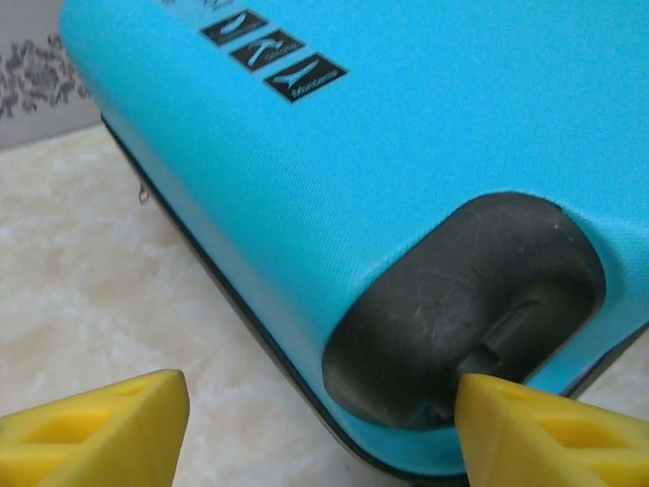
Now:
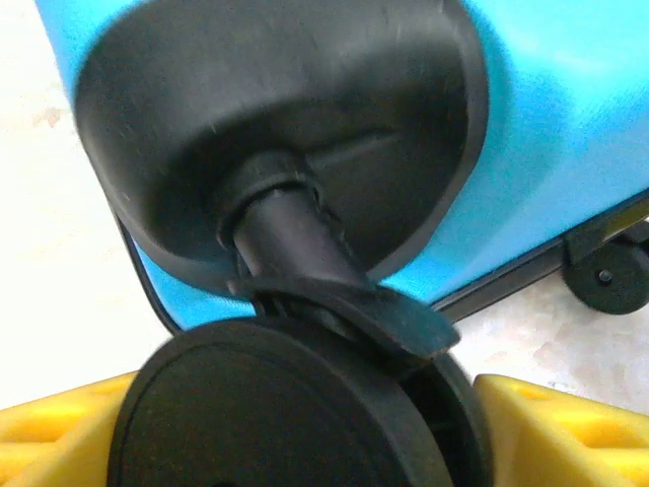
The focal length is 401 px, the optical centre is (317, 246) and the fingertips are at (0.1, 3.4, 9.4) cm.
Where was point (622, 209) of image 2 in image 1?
out of view
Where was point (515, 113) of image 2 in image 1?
[627, 275]
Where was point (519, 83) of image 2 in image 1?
[627, 258]
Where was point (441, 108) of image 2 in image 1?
[573, 288]
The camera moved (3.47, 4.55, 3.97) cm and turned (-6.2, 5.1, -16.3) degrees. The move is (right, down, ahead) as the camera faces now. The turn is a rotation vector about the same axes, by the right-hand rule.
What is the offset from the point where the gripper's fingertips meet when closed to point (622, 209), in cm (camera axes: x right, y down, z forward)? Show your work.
Match in image 1: out of view, so can't triangulate
Depth: about 17.5 cm
Right of the camera: about 13.5 cm
Down from the camera: about -1.7 cm
Offset = (right, down, depth) - fingertips = (13.5, -1.7, 17.5) - (0.1, 3.4, 9.4) = (13.4, -5.1, 8.1) cm
Between the fingers? no
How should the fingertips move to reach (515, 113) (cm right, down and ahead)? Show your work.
Match in image 1: (627, 275)
Lens distortion: small
Corrected for the turn = (627, 275) rotated by (6.2, -5.1, 16.3) degrees = (558, 307)
Parallax in y = 307 - 113 = 194 px
Pixels from centre = 307 - 246 = 61 px
Depth = (focal length * move down - pixels from centre * move ahead) / parallax = (401 * 4.55 - 61 * 3.97) / 194 = (1824.55 - 242.17) / 194 = 1582.38 / 194 = 8.2 cm
Right of the camera = (x - centre x) * depth / focal length = (515 - 317) * 8.2 / 401 = 4.0 cm
Down from the camera = (y - centre y) * depth / focal length = (113 - 246) * 8.2 / 401 = -2.7 cm
Offset = (right, down, depth) - fingertips = (4.0, -2.7, 8.2) - (0.1, 3.4, 9.4) = (3.9, -6.1, -1.2) cm
Between the fingers? no
